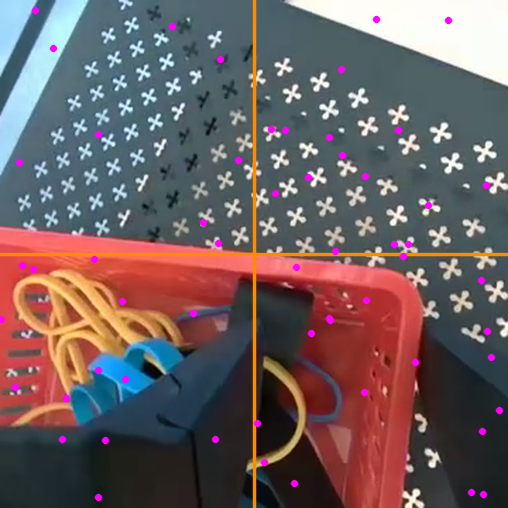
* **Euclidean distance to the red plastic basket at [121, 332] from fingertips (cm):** 7.7
